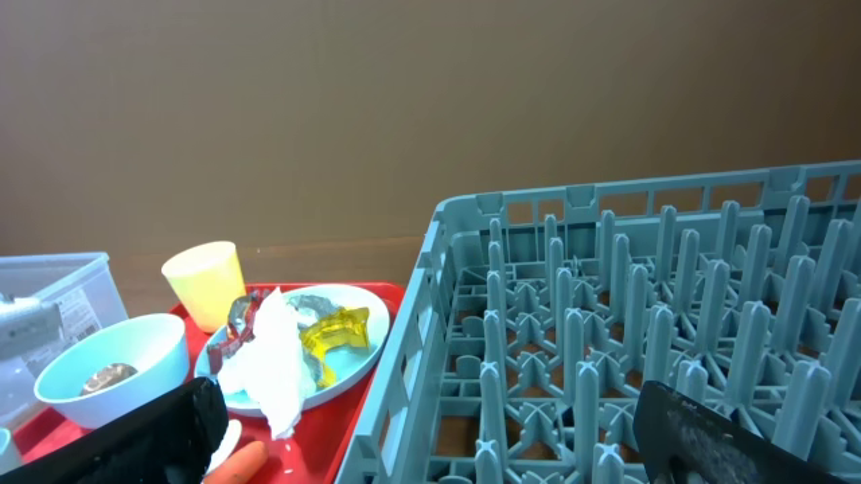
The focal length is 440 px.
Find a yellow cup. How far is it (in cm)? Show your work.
Location: (202, 270)
Edges: (181, 302), (238, 264)
Apparent size = sqrt((238 - 181)**2 + (302 - 264)**2) = 69 px
True size ~ 6.8 cm
Distance = focal length * true size / apparent size = 440 * 6.8 / 69 = 43.4 cm
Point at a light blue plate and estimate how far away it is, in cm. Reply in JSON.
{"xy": [351, 362], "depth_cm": 38.3}
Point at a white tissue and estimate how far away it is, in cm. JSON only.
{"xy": [267, 371], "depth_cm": 33.9}
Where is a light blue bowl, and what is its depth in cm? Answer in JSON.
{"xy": [141, 343], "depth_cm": 42.6}
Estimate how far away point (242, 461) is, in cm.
29.4
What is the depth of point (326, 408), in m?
0.354
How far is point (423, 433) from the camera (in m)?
0.280
